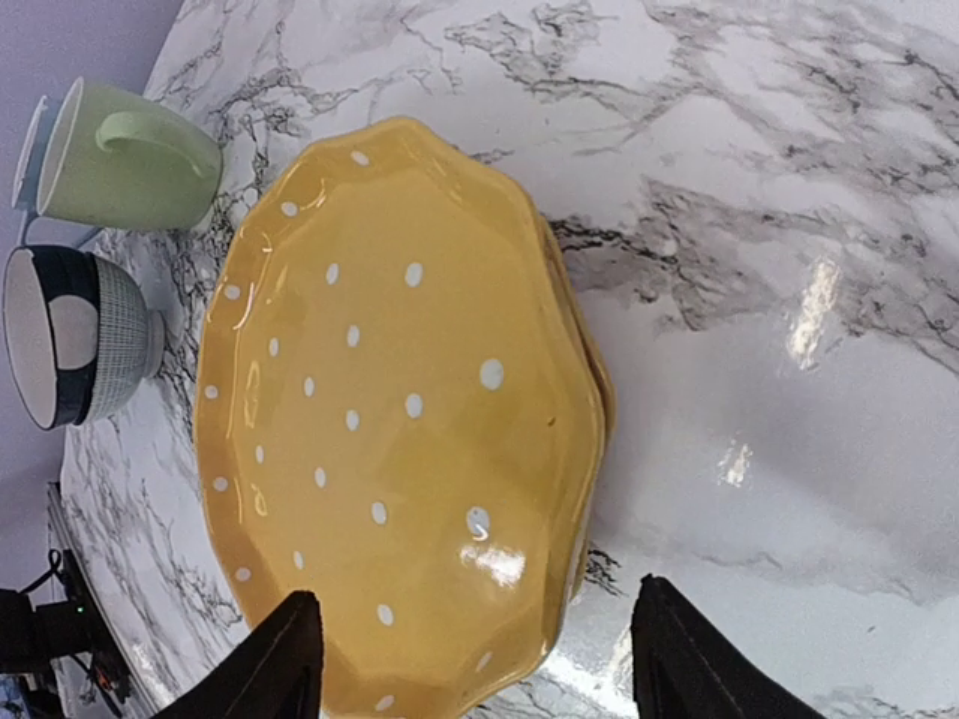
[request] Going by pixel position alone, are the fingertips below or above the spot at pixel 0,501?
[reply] Below.
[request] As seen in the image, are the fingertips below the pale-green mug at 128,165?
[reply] Yes.
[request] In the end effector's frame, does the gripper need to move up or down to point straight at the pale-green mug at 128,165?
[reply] Up.
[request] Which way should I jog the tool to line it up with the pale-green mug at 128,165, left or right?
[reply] Left.
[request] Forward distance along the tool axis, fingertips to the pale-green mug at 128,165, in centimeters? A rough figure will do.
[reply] 18 cm.
